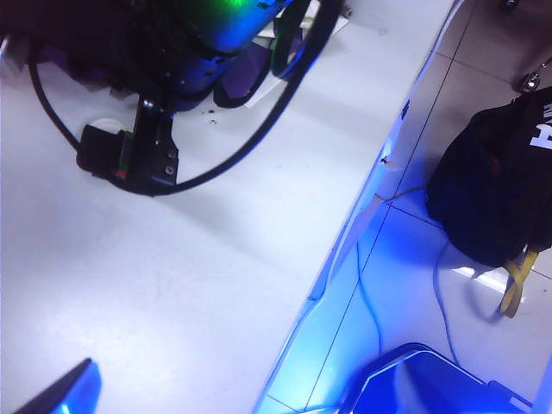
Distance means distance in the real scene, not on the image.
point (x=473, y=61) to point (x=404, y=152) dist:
42.2 cm
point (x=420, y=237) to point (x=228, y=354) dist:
87.9 cm
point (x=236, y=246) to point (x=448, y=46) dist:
126.8 cm
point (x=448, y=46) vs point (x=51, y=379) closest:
point (x=51, y=379)
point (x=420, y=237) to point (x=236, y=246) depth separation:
74.6 cm
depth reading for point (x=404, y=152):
115.3 cm
